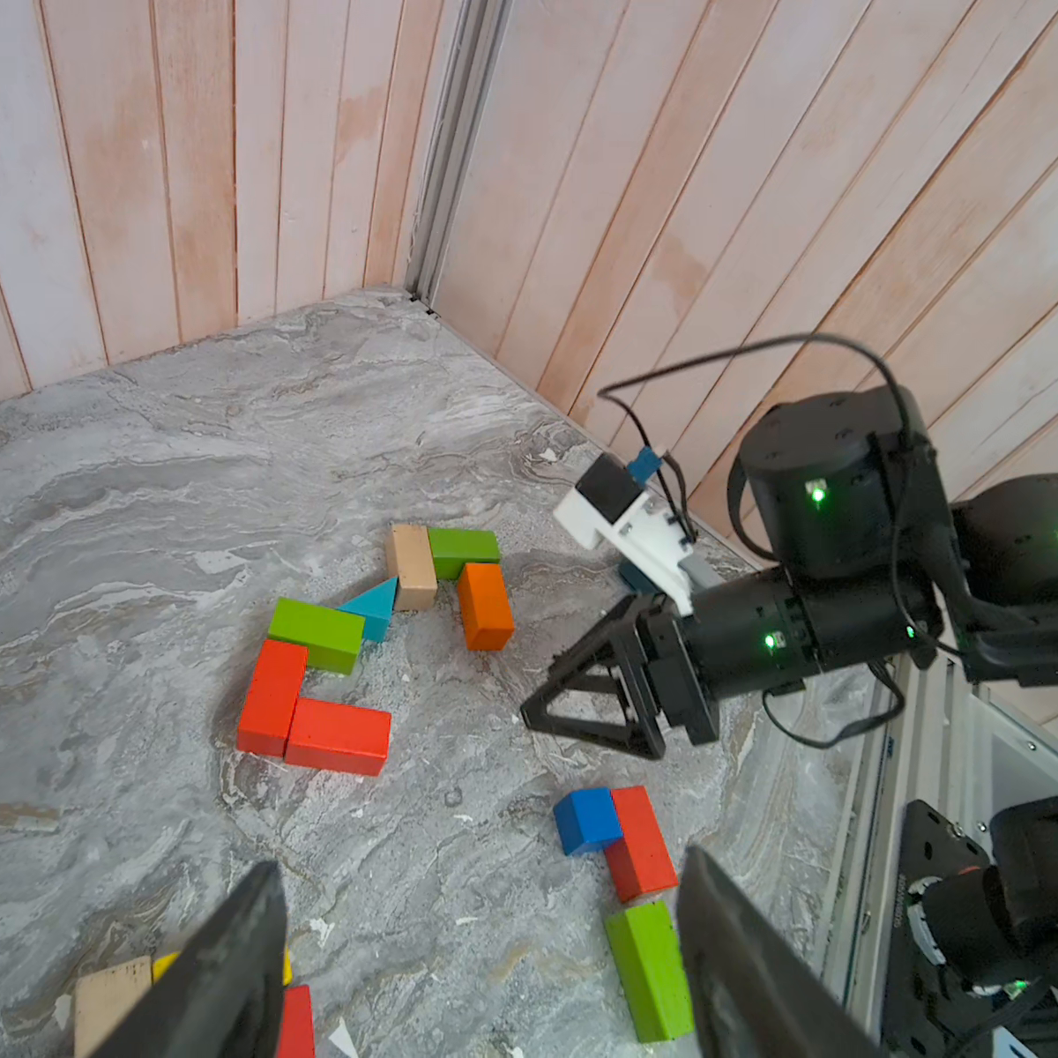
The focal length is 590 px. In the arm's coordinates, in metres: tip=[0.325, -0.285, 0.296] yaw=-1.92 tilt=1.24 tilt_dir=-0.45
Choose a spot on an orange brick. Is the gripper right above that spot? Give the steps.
Orange brick: at (487, 603)
Going straight down, the gripper lands at: (319, 1052)
Gap right in the picture ≈ 0.077 m
Gap up in the picture ≈ 0.256 m
Picture right, in the arm's axes = (cos(yaw), sin(yaw)) = (cos(-1.92), sin(-1.92)) = (-0.342, -0.940)
Picture up, in the arm's axes = (-sin(yaw), cos(yaw)) = (0.940, -0.342)
Move = gap right × picture right + gap up × picture up = 0.077 × (-0.342, -0.940) + 0.256 × (0.940, -0.342) = (0.214, -0.160) m
New position = tip + move = (0.325, -0.285) + (0.214, -0.160) = (0.539, -0.445) m
Length of the move = √(0.214² + (-0.160)²) = 0.267 m
Lined up (within 0.02 m)? 0.267 ≥ 0.02, so no
